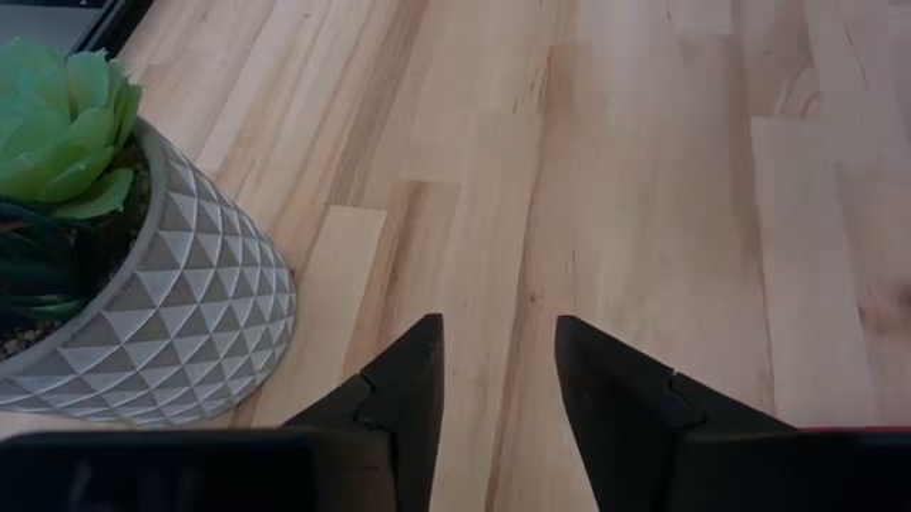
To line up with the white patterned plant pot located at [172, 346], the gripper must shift left.
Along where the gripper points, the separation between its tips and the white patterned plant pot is 0.072 meters.
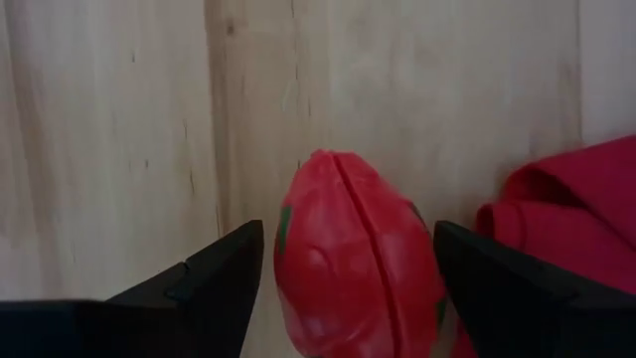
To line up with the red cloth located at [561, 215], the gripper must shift right.
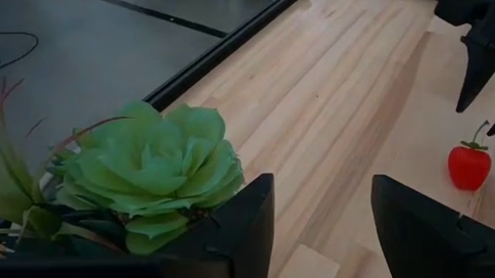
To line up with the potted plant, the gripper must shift left.
